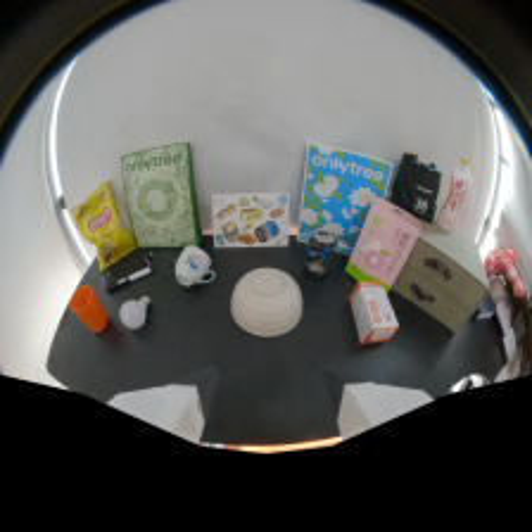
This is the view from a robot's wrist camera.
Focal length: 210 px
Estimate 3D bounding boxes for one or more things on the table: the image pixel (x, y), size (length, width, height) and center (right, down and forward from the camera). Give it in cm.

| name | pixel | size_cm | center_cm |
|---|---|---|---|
| white light bulb | [134, 314] | [7.6, 4.5, 5.7] | [-25.4, 9.7, 35.0] |
| orange and white box | [376, 319] | [11.6, 6.9, 6.0] | [20.9, 9.8, 36.9] |
| white bowl | [264, 302] | [12.6, 10.2, 7.4] | [-0.1, 7.1, 37.9] |

